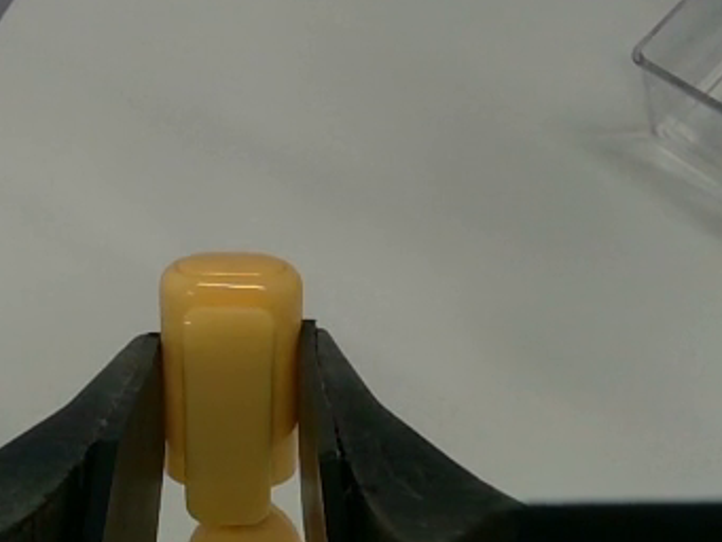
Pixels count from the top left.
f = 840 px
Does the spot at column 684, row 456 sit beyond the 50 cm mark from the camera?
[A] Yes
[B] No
[B]
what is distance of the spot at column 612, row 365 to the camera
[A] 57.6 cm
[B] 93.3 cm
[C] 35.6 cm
[C]
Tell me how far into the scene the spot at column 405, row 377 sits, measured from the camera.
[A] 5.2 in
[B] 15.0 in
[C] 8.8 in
[B]
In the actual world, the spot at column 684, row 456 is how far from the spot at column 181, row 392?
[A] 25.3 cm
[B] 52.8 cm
[A]
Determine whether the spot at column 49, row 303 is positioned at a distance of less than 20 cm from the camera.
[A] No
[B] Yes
[A]
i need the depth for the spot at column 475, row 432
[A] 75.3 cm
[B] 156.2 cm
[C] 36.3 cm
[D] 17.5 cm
[C]
